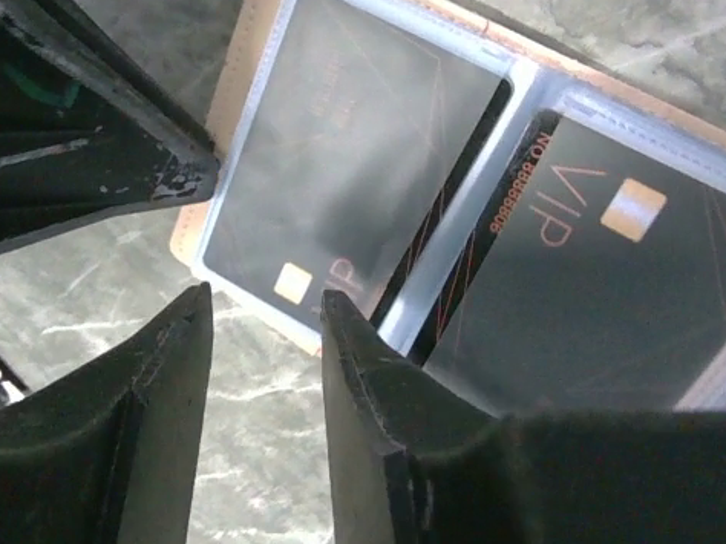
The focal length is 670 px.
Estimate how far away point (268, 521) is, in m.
0.236
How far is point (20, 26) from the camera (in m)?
0.123
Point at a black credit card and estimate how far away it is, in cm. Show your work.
Pixel: (622, 264)
Opposite edges: (476, 232), (715, 356)
Size in the image = √((715 - 476)² + (356 - 232)²) = 269 px
Real size ≈ 5.7 cm
Distance = focal length × real size / size in the image = 670 × 5.7 / 269 = 14.2 cm
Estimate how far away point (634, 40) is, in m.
0.141
